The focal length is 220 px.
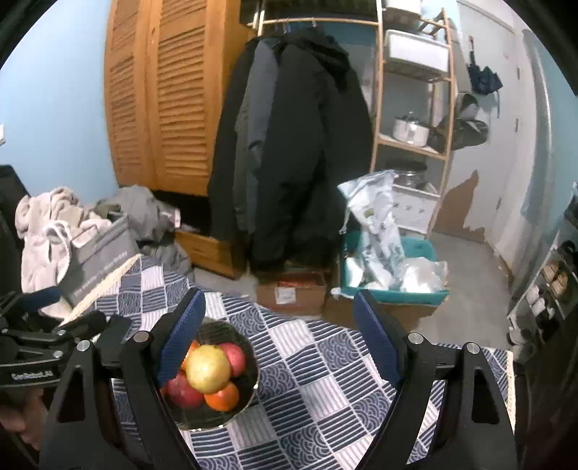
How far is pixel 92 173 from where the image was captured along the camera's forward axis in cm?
83.6

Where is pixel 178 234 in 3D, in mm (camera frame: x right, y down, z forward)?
(-493, 0, 1010)

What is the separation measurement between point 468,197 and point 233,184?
1.71 m

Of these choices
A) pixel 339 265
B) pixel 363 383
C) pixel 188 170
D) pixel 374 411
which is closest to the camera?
pixel 374 411

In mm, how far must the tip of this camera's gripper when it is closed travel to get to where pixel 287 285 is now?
734

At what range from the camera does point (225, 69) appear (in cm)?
55.8

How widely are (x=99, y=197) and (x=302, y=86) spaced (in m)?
1.14

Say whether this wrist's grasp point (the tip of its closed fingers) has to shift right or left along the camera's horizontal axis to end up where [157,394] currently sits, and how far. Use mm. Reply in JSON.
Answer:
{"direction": "left", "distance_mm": 38}

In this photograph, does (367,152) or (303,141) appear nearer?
(303,141)

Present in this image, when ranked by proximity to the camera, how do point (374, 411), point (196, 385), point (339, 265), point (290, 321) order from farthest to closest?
1. point (339, 265)
2. point (290, 321)
3. point (374, 411)
4. point (196, 385)

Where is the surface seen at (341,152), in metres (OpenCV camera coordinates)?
(0.180, -0.236, 0.596)

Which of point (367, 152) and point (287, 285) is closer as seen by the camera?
point (367, 152)

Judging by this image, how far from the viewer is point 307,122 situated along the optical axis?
548 mm

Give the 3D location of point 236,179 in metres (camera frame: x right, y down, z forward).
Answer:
(-0.132, -0.166, 0.657)

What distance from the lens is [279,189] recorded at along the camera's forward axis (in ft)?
1.92

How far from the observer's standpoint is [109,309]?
1.421 feet

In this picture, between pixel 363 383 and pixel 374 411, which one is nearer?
pixel 374 411

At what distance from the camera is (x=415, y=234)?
76.1cm

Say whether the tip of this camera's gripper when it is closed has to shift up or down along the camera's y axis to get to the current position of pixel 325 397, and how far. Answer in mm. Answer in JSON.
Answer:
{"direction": "down", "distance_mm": 255}

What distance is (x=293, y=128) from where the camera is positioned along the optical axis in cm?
55.0

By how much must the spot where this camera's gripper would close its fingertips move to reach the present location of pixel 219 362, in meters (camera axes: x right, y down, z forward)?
(-0.089, 0.151, 0.149)

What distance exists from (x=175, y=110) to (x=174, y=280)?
2.012 feet

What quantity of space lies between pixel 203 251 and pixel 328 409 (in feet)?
2.83

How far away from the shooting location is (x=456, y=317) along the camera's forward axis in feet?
2.66

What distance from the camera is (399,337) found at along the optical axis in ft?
0.23

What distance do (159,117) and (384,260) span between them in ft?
3.19

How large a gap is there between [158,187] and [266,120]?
627 millimetres
